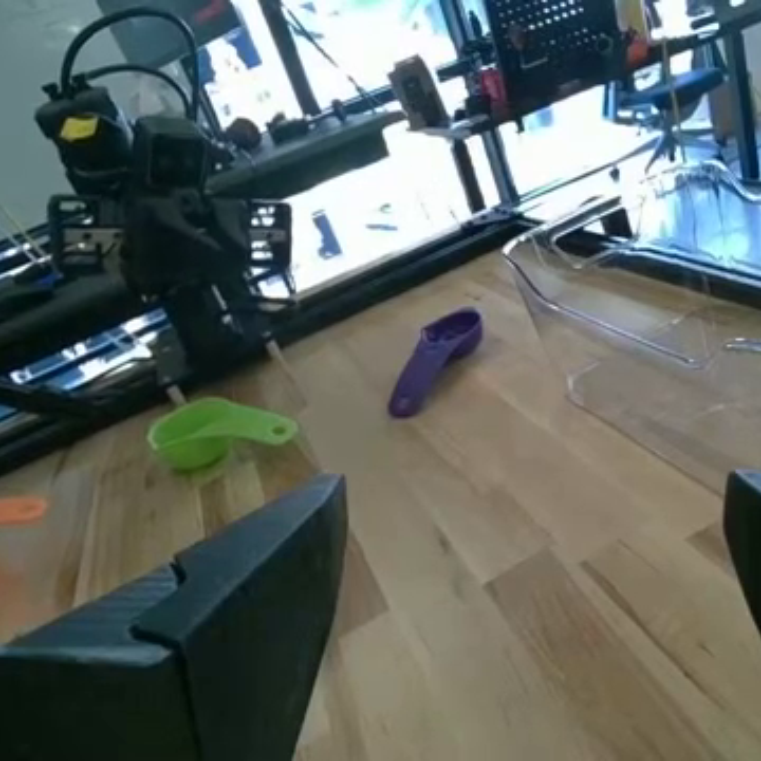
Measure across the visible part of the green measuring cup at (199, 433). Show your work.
True size ≈ 9.8 cm
Opposite edges: (152, 447), (272, 412)
Size in the image = √((272 − 152)² + (447 − 412)²) = 125 px
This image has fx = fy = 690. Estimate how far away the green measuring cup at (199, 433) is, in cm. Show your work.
Distance from the camera = focal length × true size ÷ size in the image = 690 × 9.8 ÷ 125 = 54.1 cm
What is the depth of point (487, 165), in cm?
342.6
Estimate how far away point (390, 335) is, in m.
0.67
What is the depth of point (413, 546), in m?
0.38
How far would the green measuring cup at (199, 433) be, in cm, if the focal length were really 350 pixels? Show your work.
Distance from the camera = focal length × true size ÷ size in the image = 350 × 9.8 ÷ 125 = 27.4 cm
